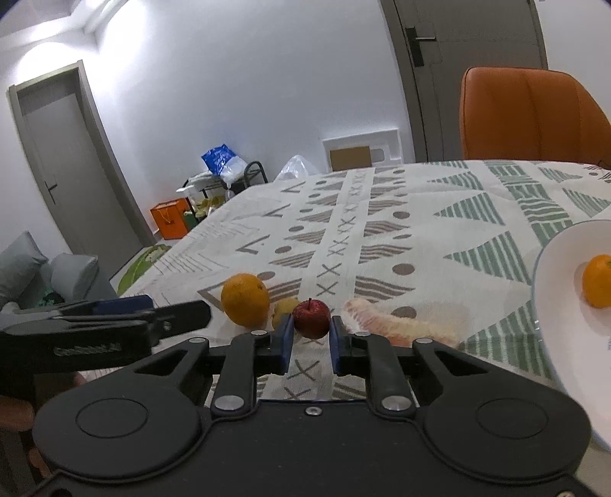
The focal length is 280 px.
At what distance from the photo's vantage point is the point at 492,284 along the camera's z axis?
181 mm

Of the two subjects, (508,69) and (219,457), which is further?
(508,69)

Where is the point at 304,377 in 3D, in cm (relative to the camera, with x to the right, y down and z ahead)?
(-0.6, 8.0, 17.1)

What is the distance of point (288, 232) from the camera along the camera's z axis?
0.331m

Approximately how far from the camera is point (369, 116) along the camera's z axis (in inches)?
56.46

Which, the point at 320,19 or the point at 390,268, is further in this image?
the point at 320,19

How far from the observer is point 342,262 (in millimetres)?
249

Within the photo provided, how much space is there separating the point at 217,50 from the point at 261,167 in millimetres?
868

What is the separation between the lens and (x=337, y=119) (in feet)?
4.938

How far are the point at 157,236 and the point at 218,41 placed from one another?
6.062ft

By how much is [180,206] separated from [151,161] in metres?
0.541

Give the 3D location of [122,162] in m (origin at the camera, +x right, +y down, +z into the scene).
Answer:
(-1.752, -0.823, 2.081)

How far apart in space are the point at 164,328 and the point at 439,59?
1594 millimetres

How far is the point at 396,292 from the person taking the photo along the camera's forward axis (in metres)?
0.207

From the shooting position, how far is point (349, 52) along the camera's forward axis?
124.7 cm

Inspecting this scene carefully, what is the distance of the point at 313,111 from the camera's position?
4.968 ft

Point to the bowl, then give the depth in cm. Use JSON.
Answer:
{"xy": [554, 306], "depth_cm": 12.2}

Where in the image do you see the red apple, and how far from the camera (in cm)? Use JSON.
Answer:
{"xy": [311, 317], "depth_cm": 12.7}

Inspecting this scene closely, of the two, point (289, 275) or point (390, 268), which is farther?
point (289, 275)
